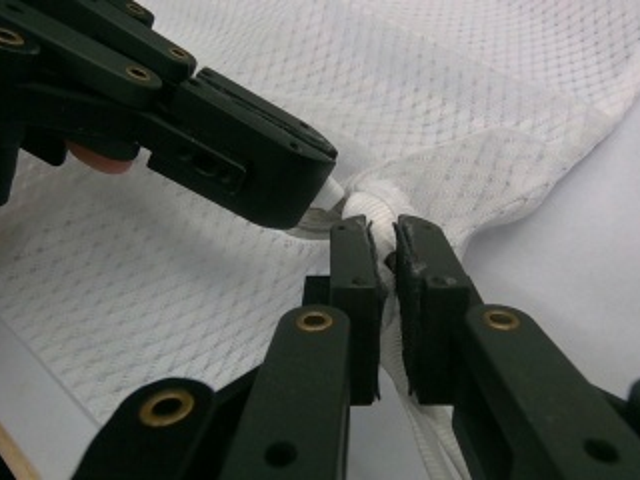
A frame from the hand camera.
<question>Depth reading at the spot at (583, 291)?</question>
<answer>0.135 meters.</answer>
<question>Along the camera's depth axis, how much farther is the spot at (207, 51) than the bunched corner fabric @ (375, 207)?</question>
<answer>0.126 meters.</answer>
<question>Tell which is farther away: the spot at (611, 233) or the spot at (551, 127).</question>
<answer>The spot at (551, 127).</answer>
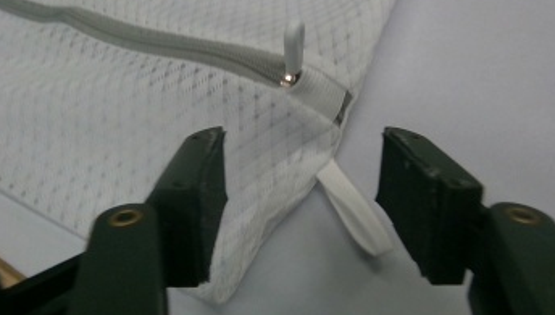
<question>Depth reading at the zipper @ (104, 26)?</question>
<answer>0.181 meters.</answer>
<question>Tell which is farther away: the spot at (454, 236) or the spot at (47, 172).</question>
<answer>The spot at (47, 172).</answer>
